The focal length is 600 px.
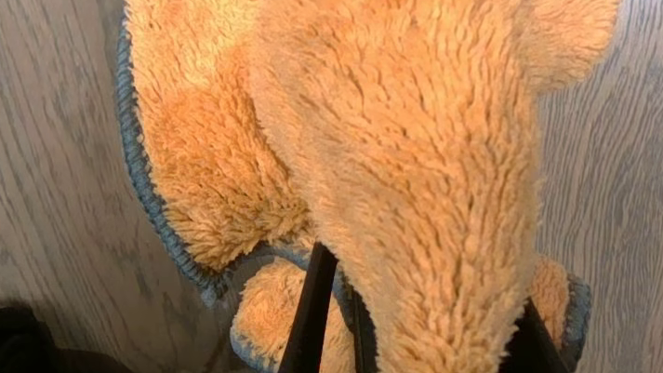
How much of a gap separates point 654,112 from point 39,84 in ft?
1.496

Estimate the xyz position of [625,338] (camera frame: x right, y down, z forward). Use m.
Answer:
(0.250, 0.129, 0.487)

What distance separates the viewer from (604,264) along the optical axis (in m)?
0.466

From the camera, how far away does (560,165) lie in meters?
0.444

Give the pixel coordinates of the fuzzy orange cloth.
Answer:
[389, 75]

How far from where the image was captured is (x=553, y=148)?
1.446 ft

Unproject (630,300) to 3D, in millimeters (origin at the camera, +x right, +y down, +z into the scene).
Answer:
(247, 94, 475)

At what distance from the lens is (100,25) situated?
447 mm

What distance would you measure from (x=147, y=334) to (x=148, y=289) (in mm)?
47

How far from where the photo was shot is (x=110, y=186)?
19.31 inches

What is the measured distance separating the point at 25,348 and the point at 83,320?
2.00 inches

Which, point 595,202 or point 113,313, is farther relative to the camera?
point 113,313

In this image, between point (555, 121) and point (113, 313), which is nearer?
point (555, 121)

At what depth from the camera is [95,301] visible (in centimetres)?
53.1

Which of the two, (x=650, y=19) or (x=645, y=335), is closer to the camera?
(x=650, y=19)

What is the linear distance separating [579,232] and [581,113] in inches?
3.71

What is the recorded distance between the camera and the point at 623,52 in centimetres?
41.1

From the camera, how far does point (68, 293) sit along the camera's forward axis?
53.0 centimetres
